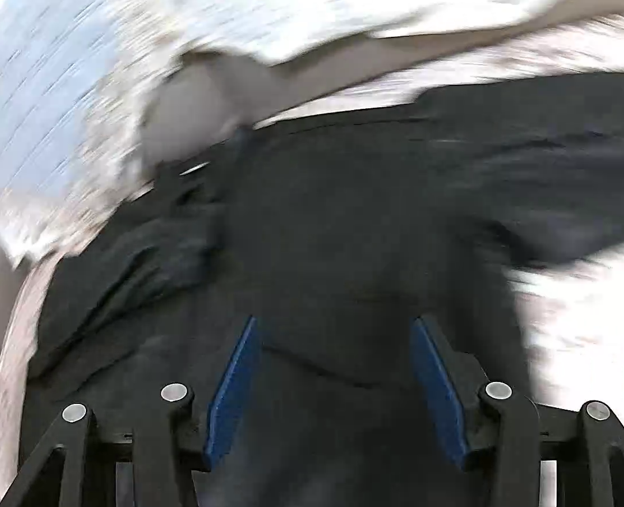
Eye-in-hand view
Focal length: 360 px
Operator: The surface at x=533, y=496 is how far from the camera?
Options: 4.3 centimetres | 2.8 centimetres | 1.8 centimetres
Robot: 4.3 centimetres
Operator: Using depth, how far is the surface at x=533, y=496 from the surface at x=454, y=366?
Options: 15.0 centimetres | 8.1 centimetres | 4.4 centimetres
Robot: 4.4 centimetres
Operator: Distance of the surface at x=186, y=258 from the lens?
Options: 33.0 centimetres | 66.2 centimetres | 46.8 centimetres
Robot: 33.0 centimetres
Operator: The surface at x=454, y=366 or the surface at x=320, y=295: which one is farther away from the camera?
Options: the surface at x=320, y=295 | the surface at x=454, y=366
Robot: the surface at x=320, y=295
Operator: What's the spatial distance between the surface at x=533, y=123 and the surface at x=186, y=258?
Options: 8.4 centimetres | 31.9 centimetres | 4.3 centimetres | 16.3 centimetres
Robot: 31.9 centimetres
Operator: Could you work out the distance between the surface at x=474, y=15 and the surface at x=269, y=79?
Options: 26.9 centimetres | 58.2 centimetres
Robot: 26.9 centimetres
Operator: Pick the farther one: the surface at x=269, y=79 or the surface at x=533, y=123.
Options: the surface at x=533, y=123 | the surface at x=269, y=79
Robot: the surface at x=269, y=79
